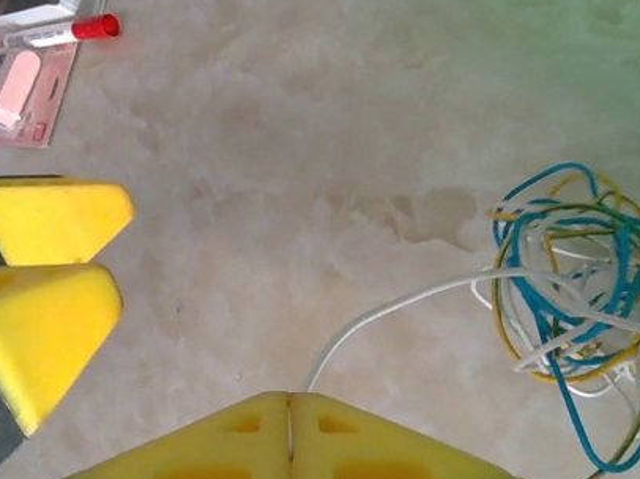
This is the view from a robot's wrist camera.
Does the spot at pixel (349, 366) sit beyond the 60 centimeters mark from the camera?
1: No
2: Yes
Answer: 1
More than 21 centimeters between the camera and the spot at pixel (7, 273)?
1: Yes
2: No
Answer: 2
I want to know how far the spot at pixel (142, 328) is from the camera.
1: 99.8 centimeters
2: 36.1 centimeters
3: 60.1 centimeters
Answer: 2
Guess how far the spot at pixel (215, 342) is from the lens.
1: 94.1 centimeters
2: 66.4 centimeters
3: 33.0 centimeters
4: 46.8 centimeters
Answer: 3
